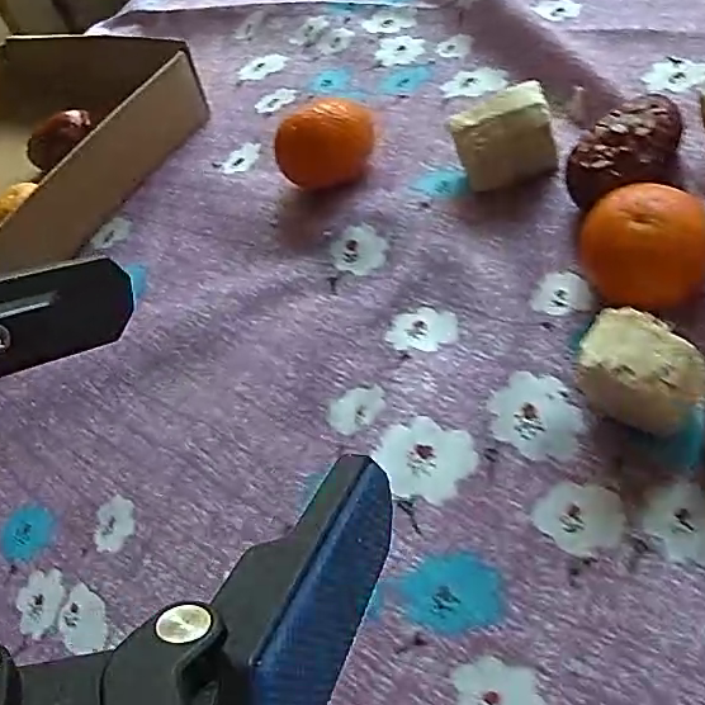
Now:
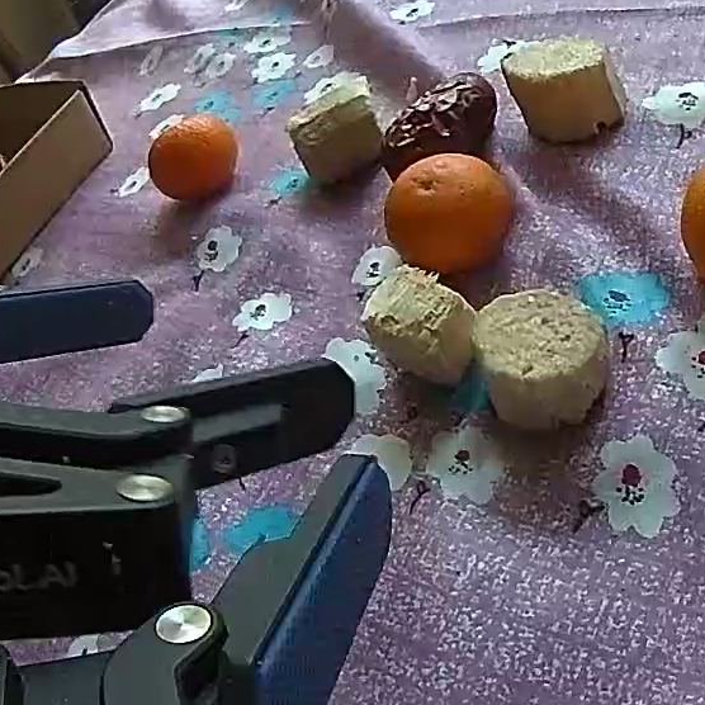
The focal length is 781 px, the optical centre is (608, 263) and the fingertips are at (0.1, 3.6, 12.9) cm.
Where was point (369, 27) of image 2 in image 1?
[522, 24]
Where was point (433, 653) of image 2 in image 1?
out of view
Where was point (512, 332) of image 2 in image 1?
out of view
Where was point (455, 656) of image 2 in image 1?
out of view
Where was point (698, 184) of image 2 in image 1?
out of view
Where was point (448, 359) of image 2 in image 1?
[678, 414]
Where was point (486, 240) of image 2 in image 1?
[694, 282]
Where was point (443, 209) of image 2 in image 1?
[662, 248]
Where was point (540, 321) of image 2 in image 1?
out of view
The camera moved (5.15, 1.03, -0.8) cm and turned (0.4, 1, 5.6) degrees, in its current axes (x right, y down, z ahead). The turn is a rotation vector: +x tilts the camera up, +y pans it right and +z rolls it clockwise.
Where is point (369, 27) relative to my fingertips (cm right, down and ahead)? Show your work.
Match in image 1: (522, 24)
Lens distortion: too large to triangulate
Depth by eye: about 31.0 cm
Right of the camera: about -10.1 cm
Down from the camera: about -10.0 cm
Offset = (right, down, depth) - fingertips = (-10.1, -10.0, 31.0) - (0.1, 3.6, 12.9) = (-10.2, -13.6, 18.1) cm
Would the fingertips close on that exact spot? no
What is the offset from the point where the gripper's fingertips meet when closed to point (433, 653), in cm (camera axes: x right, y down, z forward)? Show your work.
Match in image 1: out of view, so can't triangulate
Depth by eye: about 14.0 cm
Right of the camera: about -3.5 cm
Down from the camera: about 7.8 cm
Offset = (right, down, depth) - fingertips = (-3.5, 7.8, 14.0) - (0.1, 3.6, 12.9) = (-3.6, 4.2, 1.1) cm
Would the fingertips close on that exact spot? no
